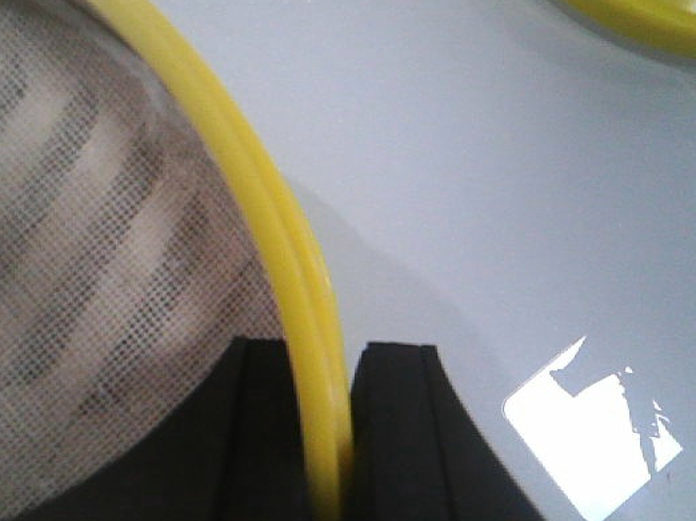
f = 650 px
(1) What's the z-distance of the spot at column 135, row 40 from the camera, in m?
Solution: Approx. 0.096 meters
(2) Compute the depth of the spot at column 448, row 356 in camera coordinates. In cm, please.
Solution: Approx. 22.7 centimeters
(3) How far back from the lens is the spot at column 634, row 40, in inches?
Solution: Approx. 9.8 inches
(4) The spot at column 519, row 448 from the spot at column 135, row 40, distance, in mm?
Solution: Approx. 183 millimeters
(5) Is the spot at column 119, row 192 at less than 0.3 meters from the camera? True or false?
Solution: True
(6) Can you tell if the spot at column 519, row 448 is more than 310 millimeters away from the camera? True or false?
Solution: False
